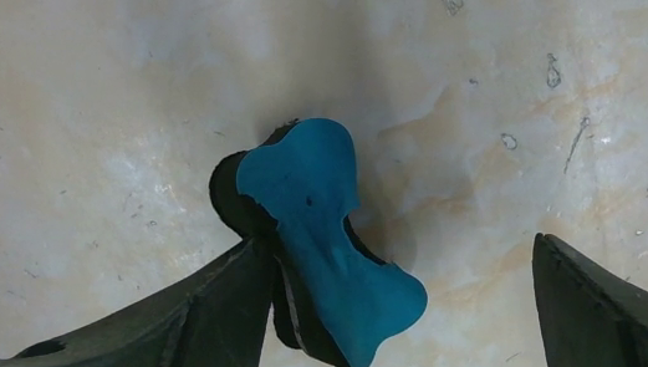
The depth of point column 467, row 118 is 17 cm.
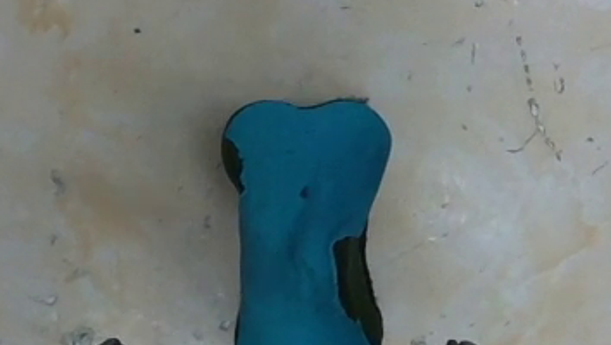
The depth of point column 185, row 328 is 19 cm.
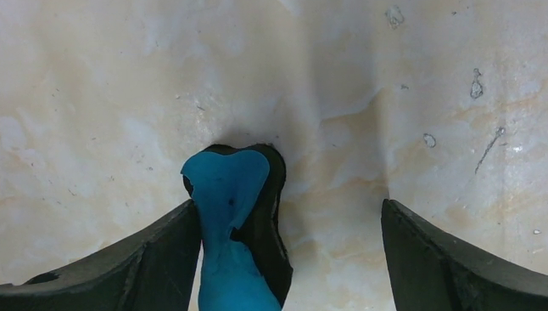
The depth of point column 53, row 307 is 6 cm.
